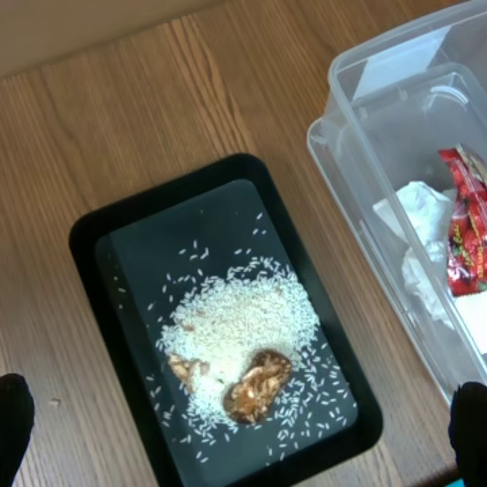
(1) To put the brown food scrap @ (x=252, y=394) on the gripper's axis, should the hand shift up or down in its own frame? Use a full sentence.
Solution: In the gripper's own frame, pointing straight at the brown food scrap @ (x=252, y=394) requires the gripper to move down.
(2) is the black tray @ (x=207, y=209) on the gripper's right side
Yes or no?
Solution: no
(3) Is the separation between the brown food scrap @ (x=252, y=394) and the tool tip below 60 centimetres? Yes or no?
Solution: yes
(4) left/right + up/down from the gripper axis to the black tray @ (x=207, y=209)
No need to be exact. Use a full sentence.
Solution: The in-plane displacement from the gripper axis to the black tray @ (x=207, y=209) amounts to 4 centimetres left and 8 centimetres down.
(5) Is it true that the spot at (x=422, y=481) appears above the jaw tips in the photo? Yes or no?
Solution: No.
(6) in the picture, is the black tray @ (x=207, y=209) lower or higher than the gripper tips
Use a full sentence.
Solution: In the picture, the black tray @ (x=207, y=209) appears higher than the gripper tips.
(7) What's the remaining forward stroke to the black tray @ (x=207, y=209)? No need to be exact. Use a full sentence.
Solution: Only counting the approach direction, the black tray @ (x=207, y=209) is forward of the fingertip plane by 32 centimetres.
